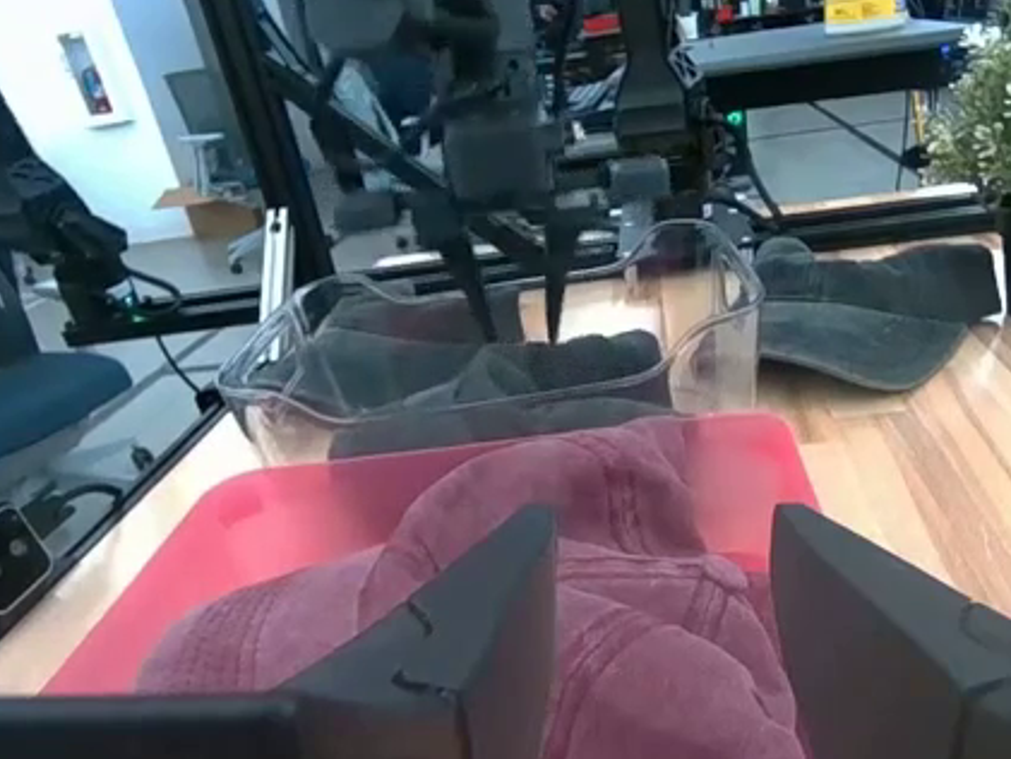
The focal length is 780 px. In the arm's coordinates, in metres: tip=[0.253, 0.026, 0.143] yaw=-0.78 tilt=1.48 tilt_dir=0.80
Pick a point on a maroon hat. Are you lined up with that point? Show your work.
Maroon hat: pixel (603, 565)
Spot straight below the gripper: below the picture
Error right in the picture ≈ -0.021 m
Error up in the picture ≈ 0.102 m
Picture right, in the arm's axes = (cos(yaw), sin(yaw)) = (cos(-0.78), sin(-0.78)) = (0.711, -0.703)
Picture up, in the arm's axes = (-sin(yaw), cos(yaw)) = (0.703, 0.711)
Move = error right * picture right + error up * picture up = -0.021 * (0.711, -0.703) + 0.102 * (0.703, 0.711) = (0.057, 0.087) m
Target = tip + move = (0.253, 0.026) + (0.057, 0.087) = (0.310, 0.113) m
Length of the move = sqrt(0.057^2 + 0.087^2) = 0.104 m
Lined up (within 0.02 m)? 0.104 >= 0.02, so no
